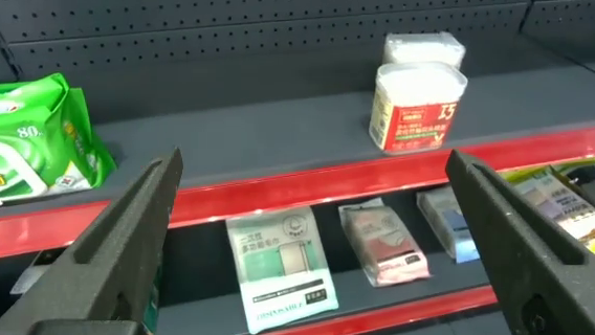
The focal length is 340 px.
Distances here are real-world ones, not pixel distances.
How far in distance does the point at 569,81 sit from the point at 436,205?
37.1cm

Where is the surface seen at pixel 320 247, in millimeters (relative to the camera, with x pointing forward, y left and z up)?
(662, -45, -155)

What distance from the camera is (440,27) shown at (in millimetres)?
618

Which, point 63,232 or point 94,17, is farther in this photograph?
point 94,17

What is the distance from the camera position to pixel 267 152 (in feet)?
1.255

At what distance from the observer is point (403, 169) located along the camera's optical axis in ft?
1.253

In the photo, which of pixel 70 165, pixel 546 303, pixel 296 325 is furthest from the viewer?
pixel 296 325

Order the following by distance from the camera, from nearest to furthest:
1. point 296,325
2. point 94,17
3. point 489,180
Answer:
point 489,180 → point 94,17 → point 296,325

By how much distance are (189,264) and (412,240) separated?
0.470 m

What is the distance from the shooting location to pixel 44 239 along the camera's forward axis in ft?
1.070

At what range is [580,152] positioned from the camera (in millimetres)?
420

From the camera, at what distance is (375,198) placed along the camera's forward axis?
84.1 cm

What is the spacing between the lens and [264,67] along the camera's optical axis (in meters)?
0.537

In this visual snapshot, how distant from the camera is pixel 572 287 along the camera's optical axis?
0.074 meters

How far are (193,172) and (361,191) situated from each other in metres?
0.183

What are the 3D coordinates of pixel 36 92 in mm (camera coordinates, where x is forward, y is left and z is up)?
(287, 221, 63)

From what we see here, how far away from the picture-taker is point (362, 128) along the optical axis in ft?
1.376

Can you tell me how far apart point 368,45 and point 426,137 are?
11.02 inches

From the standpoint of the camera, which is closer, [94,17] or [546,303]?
[546,303]

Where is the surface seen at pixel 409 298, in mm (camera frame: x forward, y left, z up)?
(670, -219, -258)

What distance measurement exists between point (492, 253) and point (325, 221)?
70.5 centimetres

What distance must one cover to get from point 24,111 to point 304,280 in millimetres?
500
